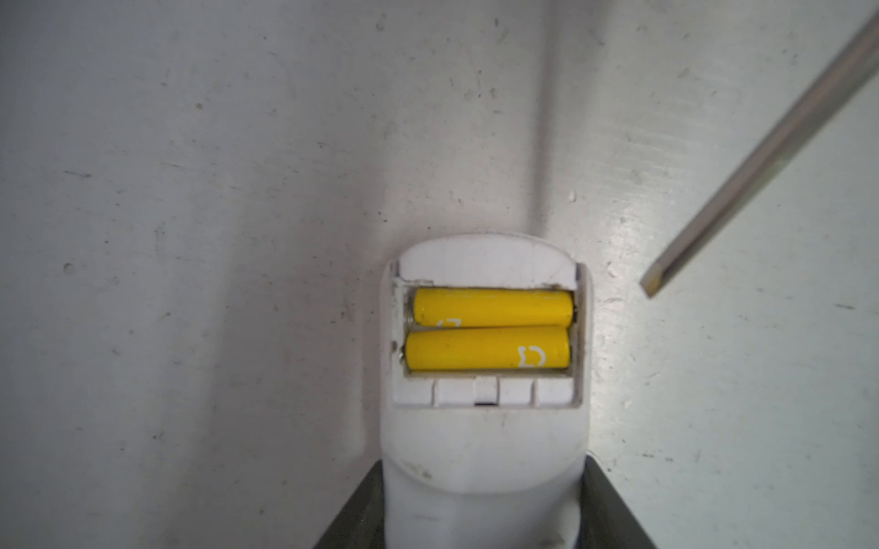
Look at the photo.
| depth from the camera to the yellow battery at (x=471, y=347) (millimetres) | 78 |
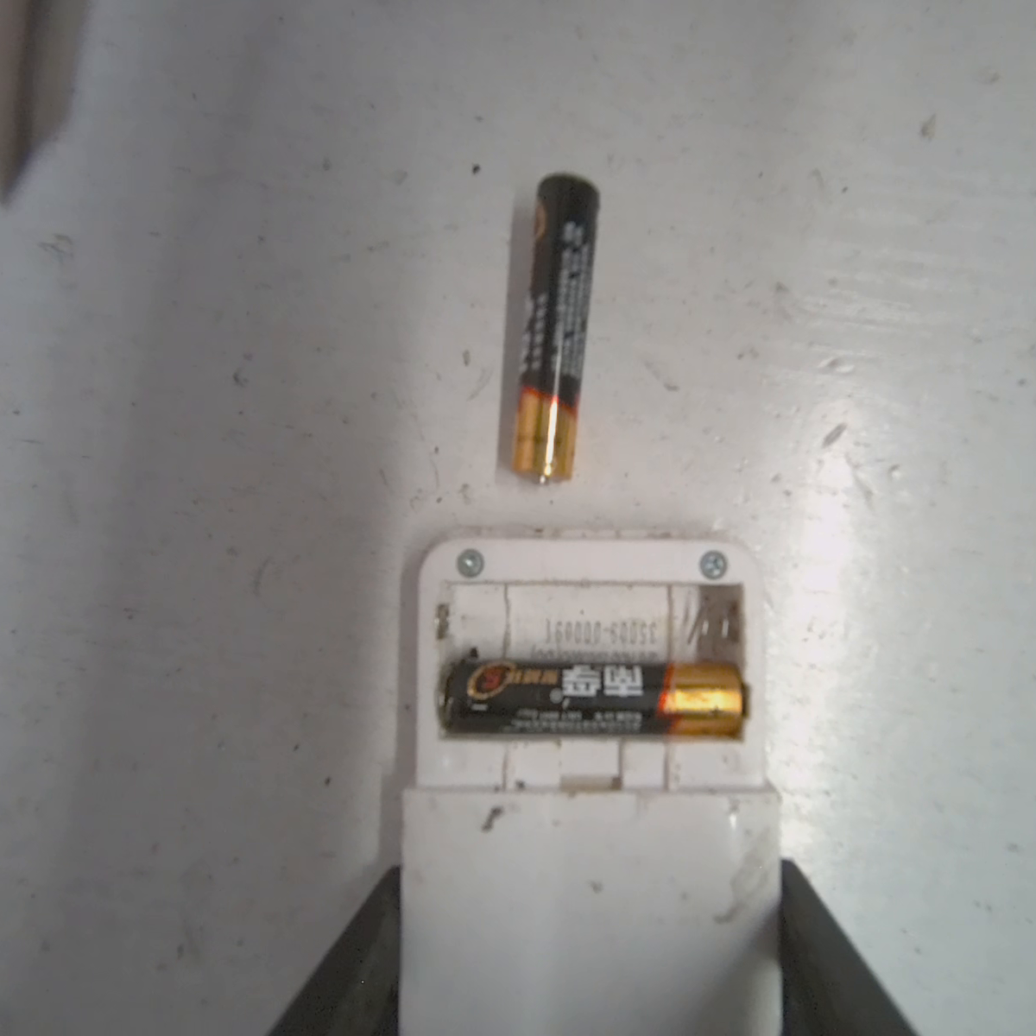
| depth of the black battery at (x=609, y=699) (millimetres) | 85 |
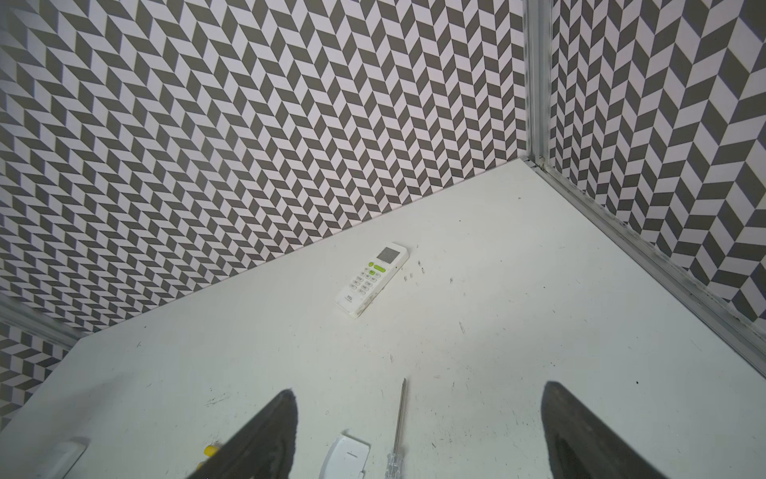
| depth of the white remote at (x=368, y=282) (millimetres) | 431 |
